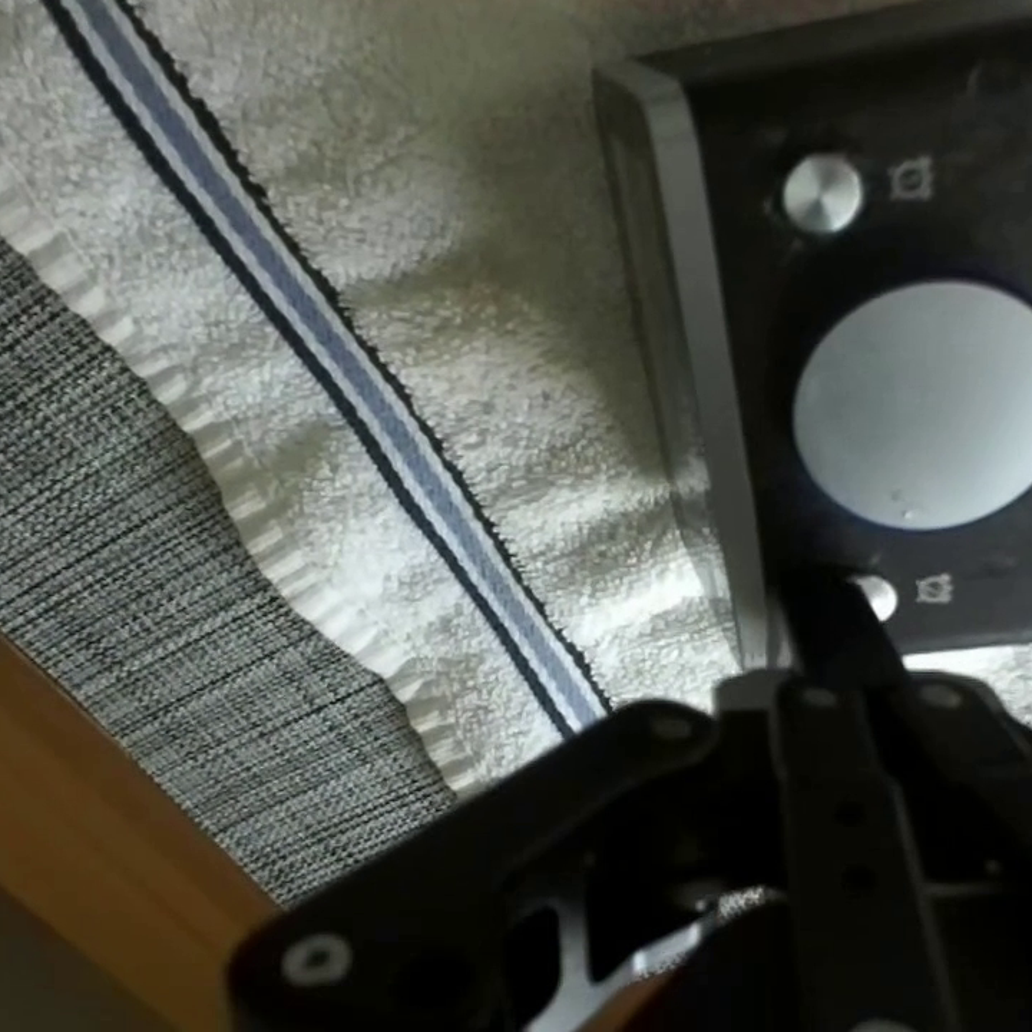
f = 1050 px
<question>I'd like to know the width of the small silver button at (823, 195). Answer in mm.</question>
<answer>11 millimeters</answer>
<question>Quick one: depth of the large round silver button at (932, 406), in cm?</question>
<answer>14.9 centimeters</answer>
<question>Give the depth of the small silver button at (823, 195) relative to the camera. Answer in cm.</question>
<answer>13.8 centimeters</answer>
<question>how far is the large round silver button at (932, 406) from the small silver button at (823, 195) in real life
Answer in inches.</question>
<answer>1.3 inches</answer>
